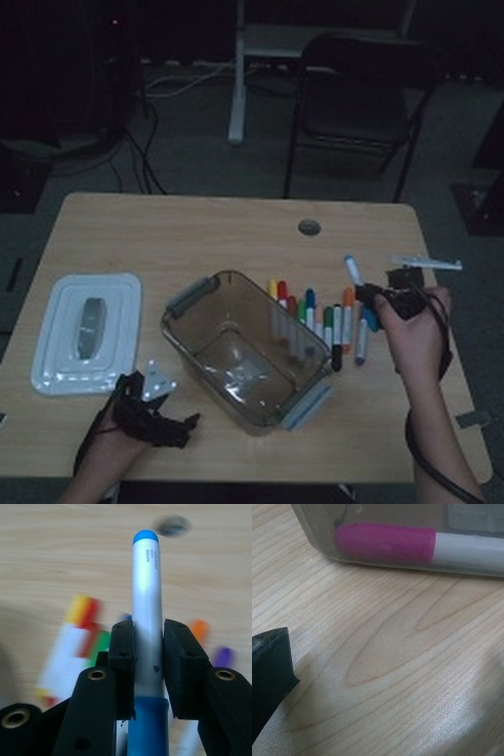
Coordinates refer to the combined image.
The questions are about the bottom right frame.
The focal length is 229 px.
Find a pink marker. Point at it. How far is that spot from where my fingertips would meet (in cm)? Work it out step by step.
Where the fingertips would meet: pixel (401, 645), depth ~ 11.4 cm
Pink marker: pixel (385, 544), depth ~ 10.5 cm
Forward = object depth - fingertip depth = 10.5 - 11.4 = -0.9 cm
Right of the fingertips ~ -0.8 cm
Down from the fingertips ~ -4.7 cm
Distance = sqrt(forward**2 + right**2 + down**2) = sqrt((-0.9)**2 + (-0.8)**2 + (-4.7)**2) = 4.9 cm
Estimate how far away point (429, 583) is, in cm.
11.9
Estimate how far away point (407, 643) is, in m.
0.11
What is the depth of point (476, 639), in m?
0.11
